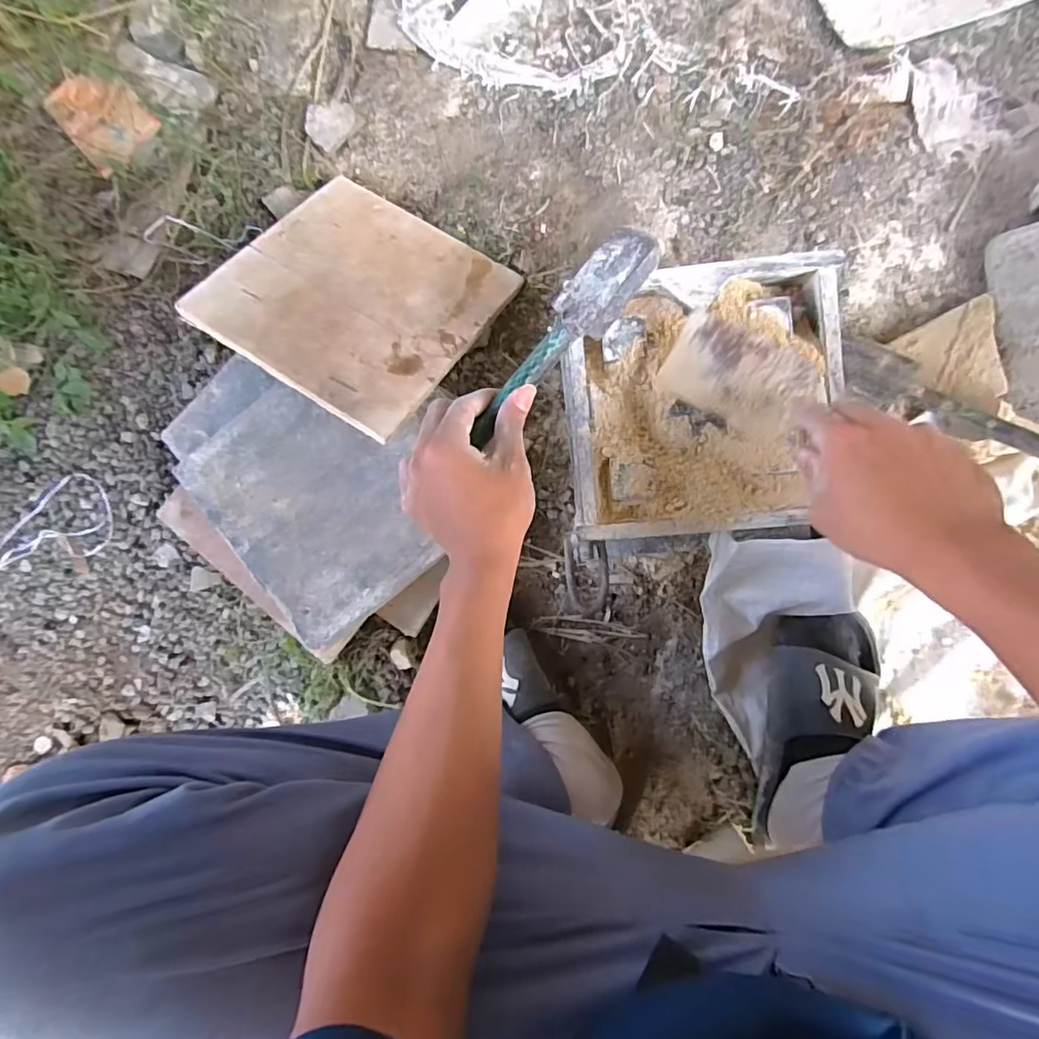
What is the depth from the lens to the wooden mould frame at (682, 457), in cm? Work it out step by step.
Edges: (702, 263), (702, 534)
Actual size across the view ≈ 23.7 cm
Size in the image = 534 - 263 = 271 px
Focal length ≈ 560 px
Distance = focal length * actual size / size in the image = 560 * 23.7 / 271 = 49.0 cm
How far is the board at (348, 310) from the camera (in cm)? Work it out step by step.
Edges: (177, 310), (521, 277)
Actual size across the view ≈ 35.1 cm
Size in the image = sqrt((521 - 177)^2 + (310 - 277)^2) = 346 px
Distance = focal length * actual size / size in the image = 560 * 35.1 / 346 = 56.8 cm
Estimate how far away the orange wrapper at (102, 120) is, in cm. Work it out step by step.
Edges: (66, 76), (135, 154)
Actual size across the view ≈ 11.6 cm
Size in the image = sqrt((135 - 66)^2 + (154 - 76)^2) = 104 px
Distance = focal length * actual size / size in the image = 560 * 11.6 / 104 = 62.5 cm
